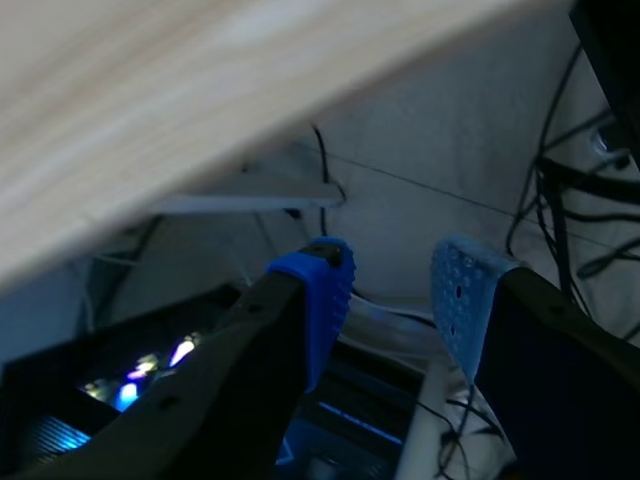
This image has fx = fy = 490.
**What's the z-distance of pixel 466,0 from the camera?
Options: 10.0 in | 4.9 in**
4.9 in

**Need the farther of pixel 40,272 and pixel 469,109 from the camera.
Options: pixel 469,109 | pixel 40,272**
pixel 469,109

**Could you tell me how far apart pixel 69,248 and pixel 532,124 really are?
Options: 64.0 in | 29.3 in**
29.3 in

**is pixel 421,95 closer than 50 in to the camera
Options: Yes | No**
Yes

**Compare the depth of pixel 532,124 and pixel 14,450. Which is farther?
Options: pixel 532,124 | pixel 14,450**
pixel 532,124

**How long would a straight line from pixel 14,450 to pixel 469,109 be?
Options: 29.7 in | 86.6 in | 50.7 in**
29.7 in

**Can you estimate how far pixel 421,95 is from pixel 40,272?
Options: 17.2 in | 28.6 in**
28.6 in

